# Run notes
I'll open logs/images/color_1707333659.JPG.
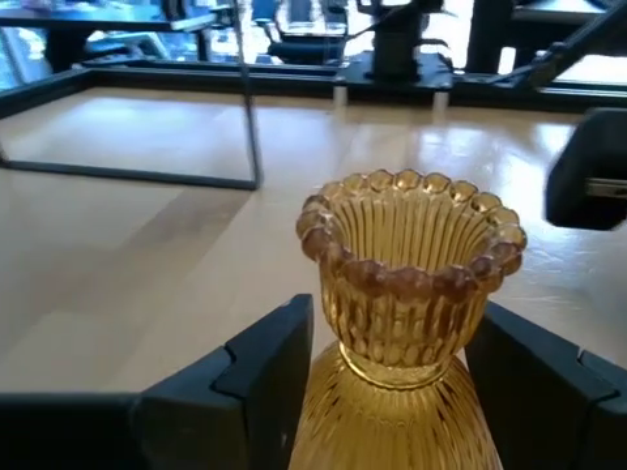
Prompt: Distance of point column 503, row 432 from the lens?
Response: 3.2 inches.

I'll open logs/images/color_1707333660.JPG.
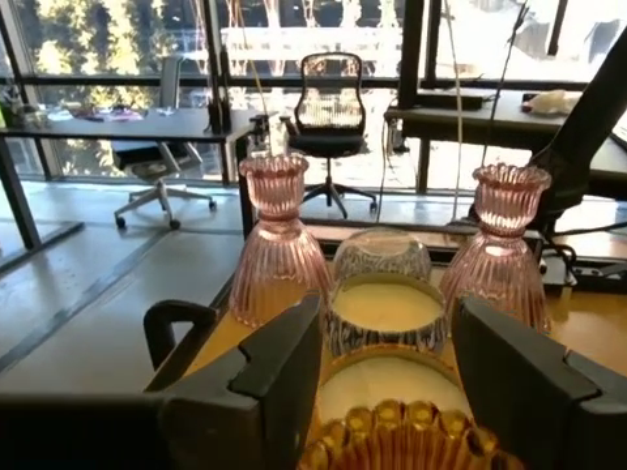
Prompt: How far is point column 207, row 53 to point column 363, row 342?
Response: 133.4 inches.

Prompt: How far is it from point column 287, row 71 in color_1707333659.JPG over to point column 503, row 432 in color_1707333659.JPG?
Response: 19.7 inches.

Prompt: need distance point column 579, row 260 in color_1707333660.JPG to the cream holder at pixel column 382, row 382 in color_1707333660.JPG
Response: 20.9 inches.

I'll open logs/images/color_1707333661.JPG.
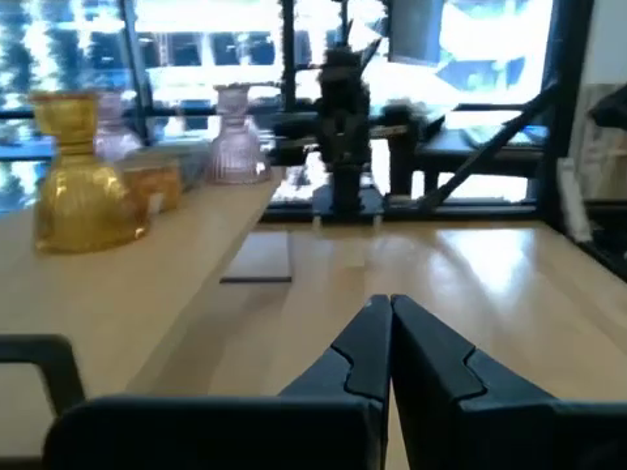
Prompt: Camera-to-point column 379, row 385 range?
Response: 2.4 inches.

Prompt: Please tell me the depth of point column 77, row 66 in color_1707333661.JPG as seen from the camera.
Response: 130.3 inches.

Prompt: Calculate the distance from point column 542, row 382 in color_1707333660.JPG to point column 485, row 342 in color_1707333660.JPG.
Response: 0.8 inches.

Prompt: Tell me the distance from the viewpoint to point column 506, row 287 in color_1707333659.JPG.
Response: 7.6 inches.

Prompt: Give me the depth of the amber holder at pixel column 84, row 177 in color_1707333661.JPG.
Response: 10.6 inches.

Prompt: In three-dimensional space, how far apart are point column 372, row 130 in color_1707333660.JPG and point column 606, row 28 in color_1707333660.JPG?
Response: 64.2 inches.

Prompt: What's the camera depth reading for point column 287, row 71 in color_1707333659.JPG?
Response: 20.3 inches.

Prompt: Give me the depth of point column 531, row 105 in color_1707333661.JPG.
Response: 26.3 inches.

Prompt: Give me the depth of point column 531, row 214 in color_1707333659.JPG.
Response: 9.7 inches.

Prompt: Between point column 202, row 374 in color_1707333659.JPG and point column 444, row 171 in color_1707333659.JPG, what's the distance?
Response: 10.6 inches.

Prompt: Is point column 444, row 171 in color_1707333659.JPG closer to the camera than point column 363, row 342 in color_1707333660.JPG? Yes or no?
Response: No.

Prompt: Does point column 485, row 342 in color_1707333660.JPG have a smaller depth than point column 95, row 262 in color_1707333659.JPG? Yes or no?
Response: Yes.

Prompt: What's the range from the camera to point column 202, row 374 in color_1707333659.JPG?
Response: 2.6 inches.

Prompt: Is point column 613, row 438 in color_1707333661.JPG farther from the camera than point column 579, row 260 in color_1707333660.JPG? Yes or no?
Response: No.

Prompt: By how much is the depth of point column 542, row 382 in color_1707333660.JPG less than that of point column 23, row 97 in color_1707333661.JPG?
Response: 132.2 inches.

